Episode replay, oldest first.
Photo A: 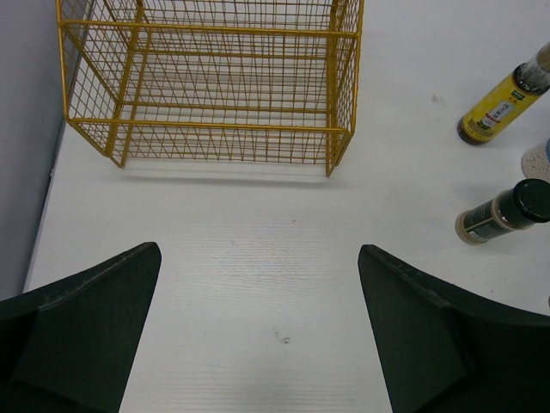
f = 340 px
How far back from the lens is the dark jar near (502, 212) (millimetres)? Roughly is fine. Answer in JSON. {"estimate_mm": 303}
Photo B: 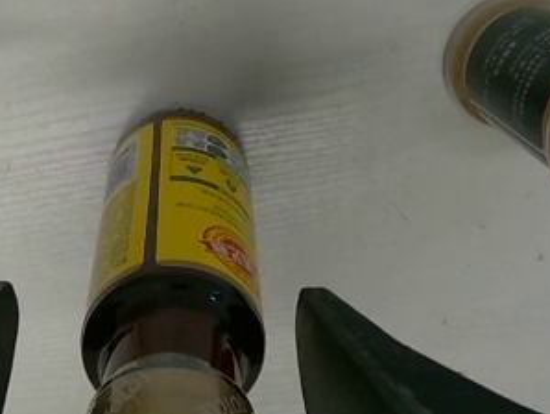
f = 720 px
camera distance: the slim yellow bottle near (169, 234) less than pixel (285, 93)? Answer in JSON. {"estimate": true}
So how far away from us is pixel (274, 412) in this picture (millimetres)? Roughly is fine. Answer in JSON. {"estimate_mm": 276}
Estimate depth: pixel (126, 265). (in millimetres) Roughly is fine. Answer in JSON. {"estimate_mm": 140}
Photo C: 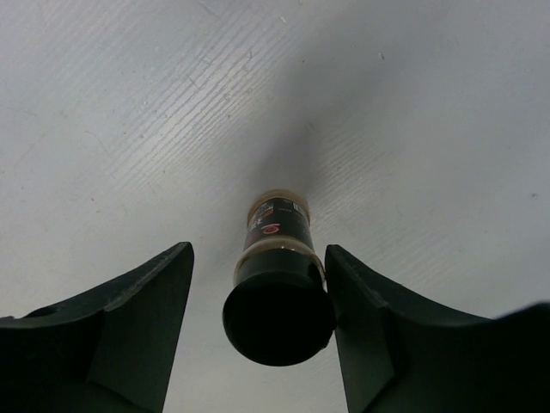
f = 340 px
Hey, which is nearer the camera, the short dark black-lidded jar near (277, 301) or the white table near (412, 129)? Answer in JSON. {"estimate": "short dark black-lidded jar"}
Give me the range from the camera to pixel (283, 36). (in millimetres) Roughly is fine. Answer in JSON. {"estimate_mm": 177}
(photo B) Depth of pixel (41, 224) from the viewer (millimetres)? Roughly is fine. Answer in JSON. {"estimate_mm": 236}
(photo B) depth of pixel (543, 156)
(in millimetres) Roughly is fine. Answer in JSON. {"estimate_mm": 175}
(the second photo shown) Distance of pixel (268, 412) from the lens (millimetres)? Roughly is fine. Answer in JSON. {"estimate_mm": 276}
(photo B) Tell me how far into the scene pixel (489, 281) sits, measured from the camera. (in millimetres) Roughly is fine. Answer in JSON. {"estimate_mm": 263}
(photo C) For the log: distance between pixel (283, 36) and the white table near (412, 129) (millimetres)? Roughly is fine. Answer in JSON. {"estimate_mm": 90}
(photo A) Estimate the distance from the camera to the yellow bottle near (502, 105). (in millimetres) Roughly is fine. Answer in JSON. {"estimate_mm": 344}
